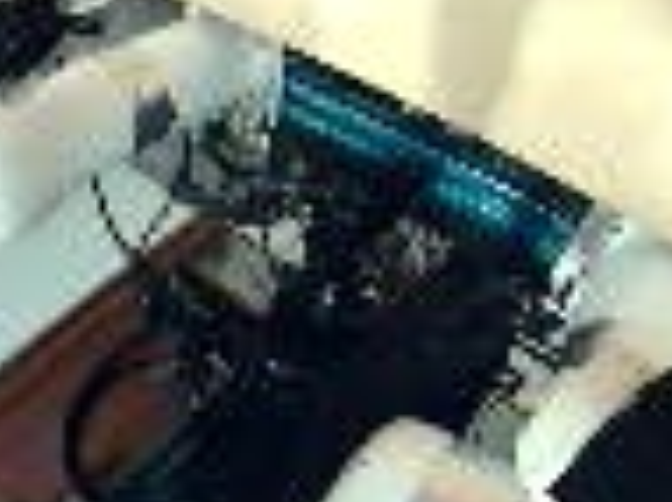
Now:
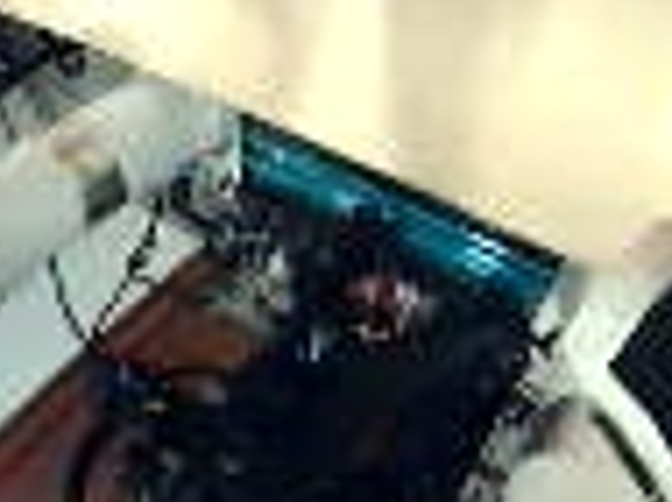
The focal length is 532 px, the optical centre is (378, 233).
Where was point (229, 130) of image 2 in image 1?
[272, 72]
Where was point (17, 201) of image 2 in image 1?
[72, 114]
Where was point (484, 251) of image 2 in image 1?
[507, 198]
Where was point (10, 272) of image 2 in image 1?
[58, 181]
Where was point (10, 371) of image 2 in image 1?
out of view
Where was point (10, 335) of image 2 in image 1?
[0, 288]
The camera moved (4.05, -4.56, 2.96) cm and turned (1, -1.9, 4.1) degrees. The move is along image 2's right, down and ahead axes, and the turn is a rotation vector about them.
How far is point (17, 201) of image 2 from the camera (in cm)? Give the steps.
Match in image 1: (72, 114)
Lens distortion: too large to triangulate
Depth ≈ 35.4 cm
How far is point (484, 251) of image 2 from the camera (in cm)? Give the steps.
Match in image 1: (507, 198)
Lens distortion: small
With the camera's turn undone = (507, 198) rotated by (-1, 1.9, -4.1) degrees = (523, 197)
Shift in y = 197 - 251 = -54 px
Pixels from centre = 197 - 233 = -36 px
Depth = (focal length · move down - pixels from centre · move ahead) / shift = (532 · (-4.56) - (-36) · 2.96) / (-54) = (-2425.92 - (-106.56)) / (-54) = -2319.36 / (-54) = 43.0 cm
